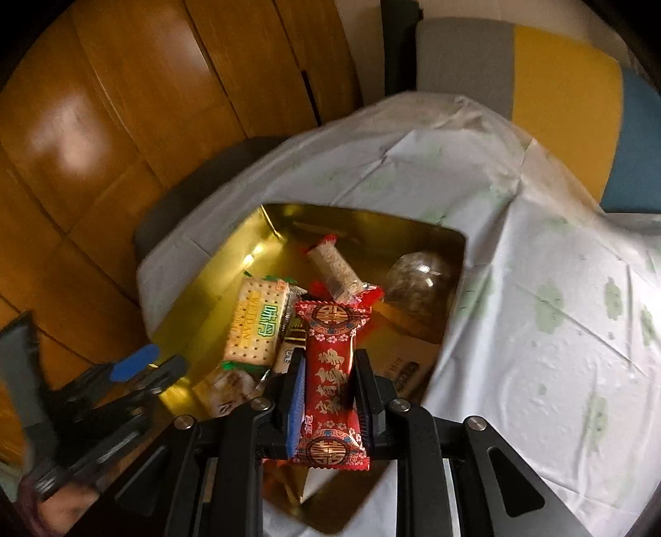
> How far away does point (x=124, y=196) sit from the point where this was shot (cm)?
61.5 centimetres.
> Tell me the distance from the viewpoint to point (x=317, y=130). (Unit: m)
0.606 metres.
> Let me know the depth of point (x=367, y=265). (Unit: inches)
11.1 inches.
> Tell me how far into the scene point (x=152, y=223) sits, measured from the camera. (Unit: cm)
60.1 centimetres.
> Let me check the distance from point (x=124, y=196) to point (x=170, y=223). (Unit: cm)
32.5 centimetres.
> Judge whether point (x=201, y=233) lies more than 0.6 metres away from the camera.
No.
